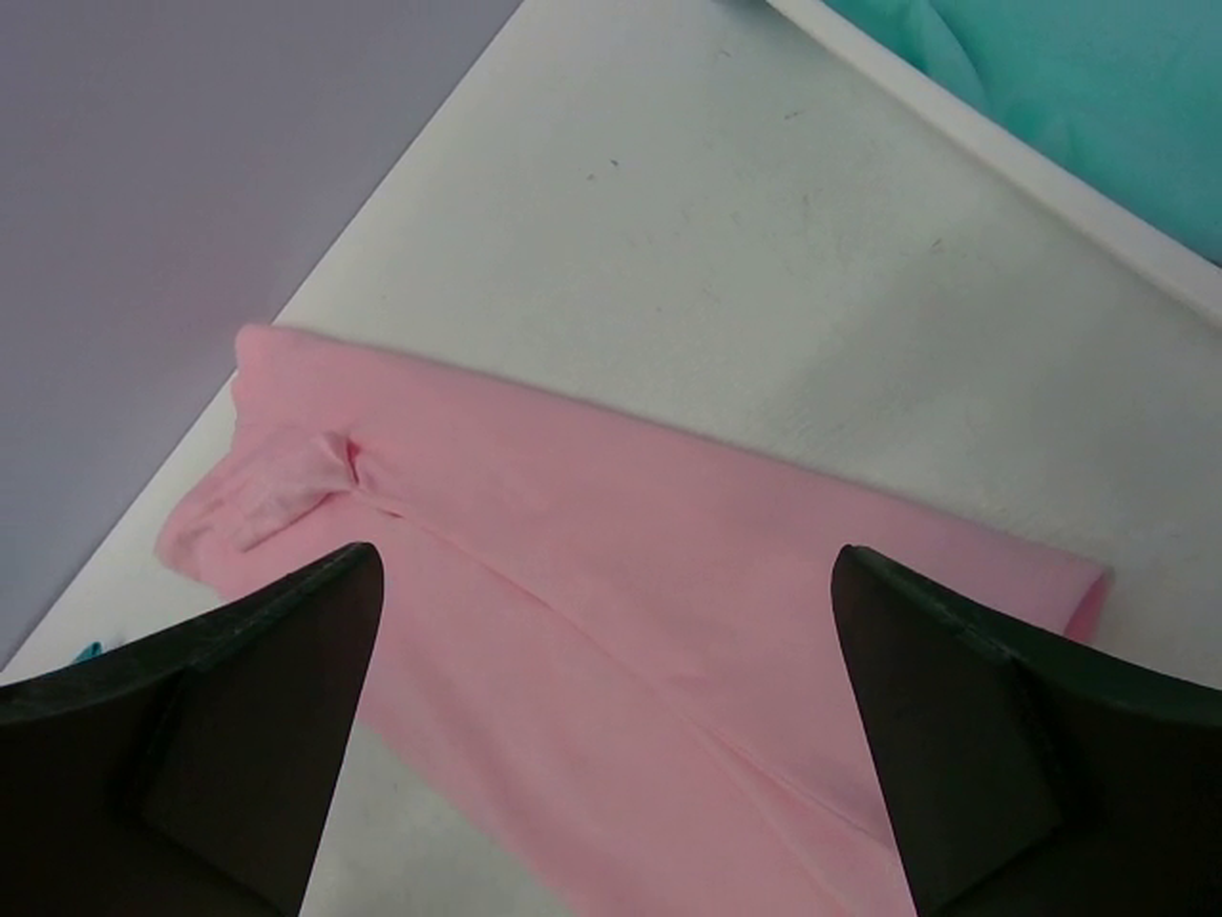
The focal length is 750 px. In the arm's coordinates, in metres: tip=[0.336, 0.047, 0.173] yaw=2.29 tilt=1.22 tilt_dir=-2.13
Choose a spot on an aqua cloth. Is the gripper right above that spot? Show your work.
Aqua cloth: at (1110, 85)
Spot straight below the gripper: (879, 596)
Gap right in the picture ≈ 0.099 m
Gap up in the picture ≈ 0.149 m
Picture right, in the arm's axes = (cos(yaw), sin(yaw)) = (cos(2.29), sin(2.29)) = (-0.659, 0.752)
Picture up, in the arm's axes = (-sin(yaw), cos(yaw)) = (-0.752, -0.659)
Move = gap right · picture right + gap up · picture up = 0.099 · (-0.659, 0.752) + 0.149 · (-0.752, -0.659) = (-0.177, -0.024) m
New position = tip + move = (0.336, 0.047) + (-0.177, -0.024) = (0.159, 0.023) m
Length of the move = √((-0.177)² + (-0.024)²) = 0.179 m
Lined up (within 0.02 m)? 0.179 ≥ 0.02, so no
